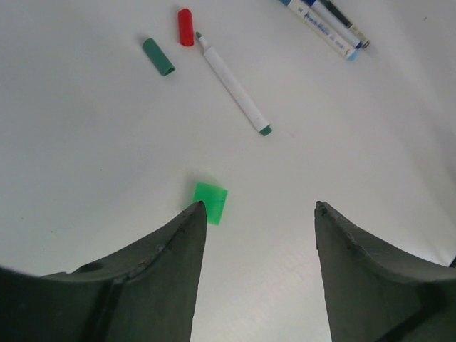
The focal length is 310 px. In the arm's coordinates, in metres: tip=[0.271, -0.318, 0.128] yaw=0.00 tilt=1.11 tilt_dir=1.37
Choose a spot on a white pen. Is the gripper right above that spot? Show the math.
White pen: at (225, 75)
Where the gripper would land: (209, 218)
Offset right in the image ≈ 0.009 m
Offset up in the image ≈ 0.128 m
Image right, in the arm's axes = (cos(yaw), sin(yaw)) = (cos(0.00), sin(0.00)) = (1.000, 0.000)
Image up, in the arm's axes = (-sin(yaw), cos(yaw)) = (0.000, 1.000)
Move = offset right × image right + offset up × image up = 0.009 × (1.000, 0.000) + 0.128 × (0.000, 1.000) = (0.009, 0.128) m
Goal = tip + move = (0.271, -0.318) + (0.009, 0.128) = (0.280, -0.190) m
Distance to move = √(0.009² + 0.128²) = 0.128 m
Lined up (within 0.02 m)? 0.128 ≥ 0.02, so no
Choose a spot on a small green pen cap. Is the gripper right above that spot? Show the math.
Small green pen cap: at (160, 60)
Where the gripper would land: (209, 218)
Offset right in the image ≈ -0.048 m
Offset up in the image ≈ 0.130 m
Image right, in the arm's axes = (cos(yaw), sin(yaw)) = (cos(0.00), sin(0.00)) = (1.000, 0.000)
Image up, in the arm's axes = (-sin(yaw), cos(yaw)) = (0.000, 1.000)
Move = offset right × image right + offset up × image up = -0.048 × (1.000, 0.000) + 0.130 × (0.000, 1.000) = (-0.048, 0.130) m
Goal = tip + move = (0.271, -0.318) + (-0.048, 0.130) = (0.223, -0.188) m
Distance to move = √((-0.048)² + 0.130²) = 0.139 m
Lined up (within 0.02 m)? 0.139 ≥ 0.02, so no
